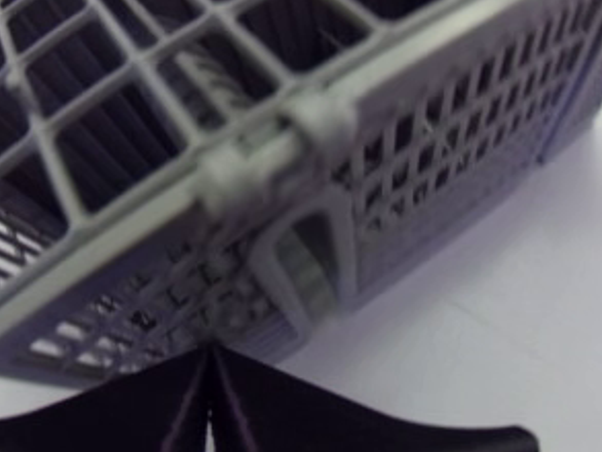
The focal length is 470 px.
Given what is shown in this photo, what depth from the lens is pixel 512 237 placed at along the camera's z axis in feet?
0.542

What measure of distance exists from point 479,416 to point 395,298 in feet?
0.170

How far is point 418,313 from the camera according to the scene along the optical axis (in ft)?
0.522

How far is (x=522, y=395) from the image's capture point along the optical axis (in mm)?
142

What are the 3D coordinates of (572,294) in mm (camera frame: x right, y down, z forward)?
(103, 24, 153)

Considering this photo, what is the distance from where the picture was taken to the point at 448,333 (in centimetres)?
15.5

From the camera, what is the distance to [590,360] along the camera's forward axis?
0.467ft

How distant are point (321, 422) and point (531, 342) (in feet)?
0.402

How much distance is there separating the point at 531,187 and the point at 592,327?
0.059 metres

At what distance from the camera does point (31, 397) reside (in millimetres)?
162

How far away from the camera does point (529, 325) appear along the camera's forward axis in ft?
0.496

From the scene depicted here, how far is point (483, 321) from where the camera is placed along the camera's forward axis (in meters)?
0.155

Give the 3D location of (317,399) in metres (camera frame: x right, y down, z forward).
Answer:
(0.003, 0.026, 0.068)

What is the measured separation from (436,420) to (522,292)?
0.055m

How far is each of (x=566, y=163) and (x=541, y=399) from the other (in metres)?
0.095

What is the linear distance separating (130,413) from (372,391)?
0.357 ft

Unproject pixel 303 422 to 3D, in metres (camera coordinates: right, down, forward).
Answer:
(0.001, 0.026, 0.058)

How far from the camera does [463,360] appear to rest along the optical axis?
150 mm
